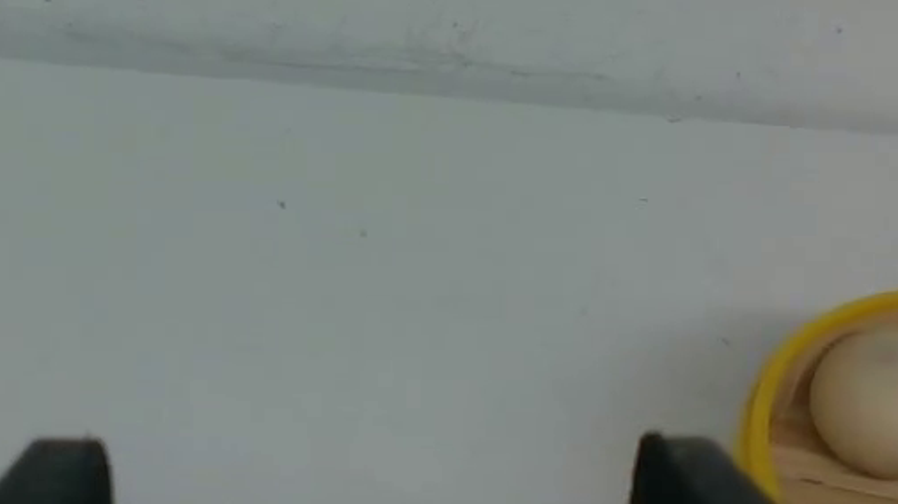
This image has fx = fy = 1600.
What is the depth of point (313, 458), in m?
0.557
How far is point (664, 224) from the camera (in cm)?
70.6
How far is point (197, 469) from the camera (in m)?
0.545
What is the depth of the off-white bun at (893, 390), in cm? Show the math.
Real size ≈ 4.9 cm
Endpoints: (893, 329), (893, 478)
Size in pixels = 478 − 329 = 149 px
Depth = focal length × real size ÷ size in pixels = 1600 × 4.9 ÷ 149 = 52.6 cm
